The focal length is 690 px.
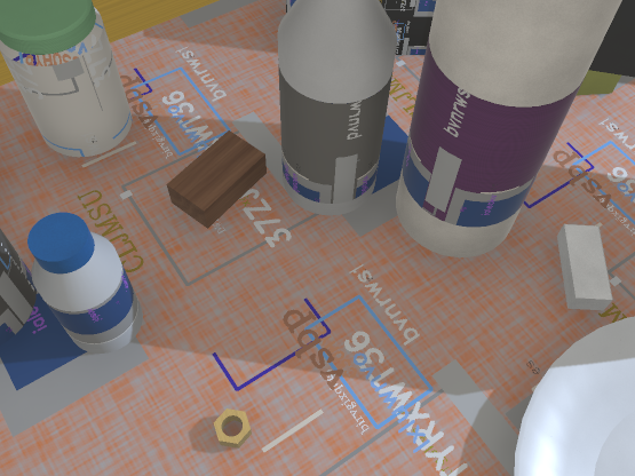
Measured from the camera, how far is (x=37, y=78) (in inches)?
17.49

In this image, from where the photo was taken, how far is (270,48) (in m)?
0.583

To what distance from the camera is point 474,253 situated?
0.477 m

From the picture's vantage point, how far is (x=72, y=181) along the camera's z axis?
1.664 ft

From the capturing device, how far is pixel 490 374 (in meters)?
0.435

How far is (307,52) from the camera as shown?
1.239 feet

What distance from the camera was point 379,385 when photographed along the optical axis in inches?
16.94

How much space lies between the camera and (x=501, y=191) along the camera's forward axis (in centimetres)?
41.3

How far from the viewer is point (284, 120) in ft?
1.444

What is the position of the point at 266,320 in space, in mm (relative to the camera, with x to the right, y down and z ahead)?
(-33, 54, 452)

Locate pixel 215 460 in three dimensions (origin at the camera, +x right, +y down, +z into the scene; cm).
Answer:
(-5.9, 13.0, 40.5)
